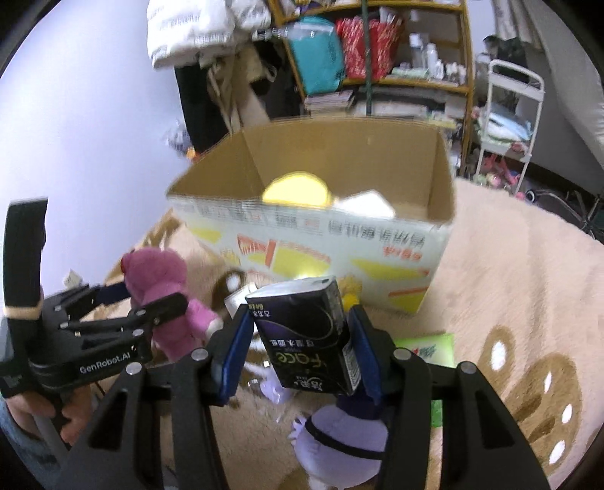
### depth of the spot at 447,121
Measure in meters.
0.667m.

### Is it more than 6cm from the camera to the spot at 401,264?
Yes.

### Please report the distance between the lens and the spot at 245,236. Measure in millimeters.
190mm.

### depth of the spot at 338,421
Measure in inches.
4.6in.

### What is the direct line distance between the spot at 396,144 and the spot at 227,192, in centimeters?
20.8cm.

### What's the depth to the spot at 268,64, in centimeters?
80.0cm.

